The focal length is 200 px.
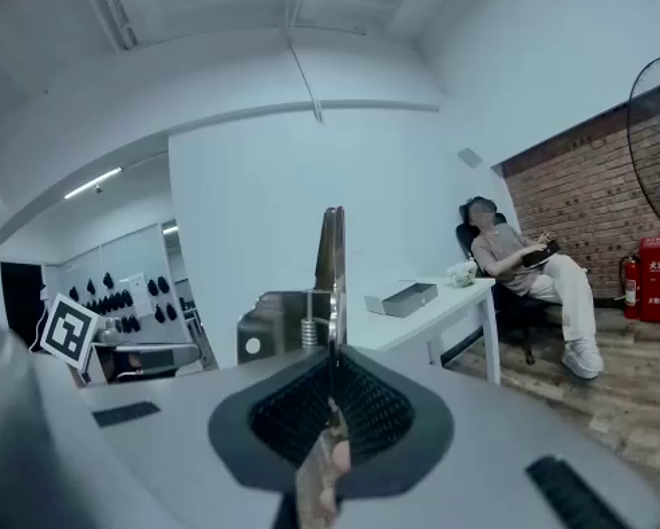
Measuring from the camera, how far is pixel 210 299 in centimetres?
107.7

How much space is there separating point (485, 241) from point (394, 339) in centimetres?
122.0

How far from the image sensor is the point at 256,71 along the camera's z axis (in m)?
1.112

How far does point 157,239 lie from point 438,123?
13.145ft

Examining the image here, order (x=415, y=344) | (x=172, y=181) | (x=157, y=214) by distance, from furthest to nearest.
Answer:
(x=157, y=214)
(x=172, y=181)
(x=415, y=344)

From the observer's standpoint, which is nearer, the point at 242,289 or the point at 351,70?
the point at 242,289

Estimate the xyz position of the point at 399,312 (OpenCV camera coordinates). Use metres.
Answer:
(0.280, 0.198, 0.786)

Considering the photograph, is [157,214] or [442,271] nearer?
[442,271]

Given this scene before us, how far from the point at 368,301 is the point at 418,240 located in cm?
71.6

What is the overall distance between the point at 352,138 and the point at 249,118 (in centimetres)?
75.2

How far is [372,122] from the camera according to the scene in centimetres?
136.2

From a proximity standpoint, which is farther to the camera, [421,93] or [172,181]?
[421,93]

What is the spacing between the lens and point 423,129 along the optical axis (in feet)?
4.867

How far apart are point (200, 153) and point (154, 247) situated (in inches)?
97.19

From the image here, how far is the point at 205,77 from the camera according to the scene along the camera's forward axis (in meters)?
1.025

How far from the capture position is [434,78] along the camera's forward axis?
1505 mm

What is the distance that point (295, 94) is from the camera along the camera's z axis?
1.172 meters

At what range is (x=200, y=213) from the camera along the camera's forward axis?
3.518ft

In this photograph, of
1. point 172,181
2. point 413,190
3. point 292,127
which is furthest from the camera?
point 413,190

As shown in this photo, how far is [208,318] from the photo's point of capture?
1070mm

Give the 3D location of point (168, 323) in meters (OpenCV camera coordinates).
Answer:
(-2.536, 0.962, 2.680)

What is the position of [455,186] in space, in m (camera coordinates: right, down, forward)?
(1.114, -0.675, 1.527)

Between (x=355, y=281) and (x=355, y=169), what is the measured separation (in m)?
0.773
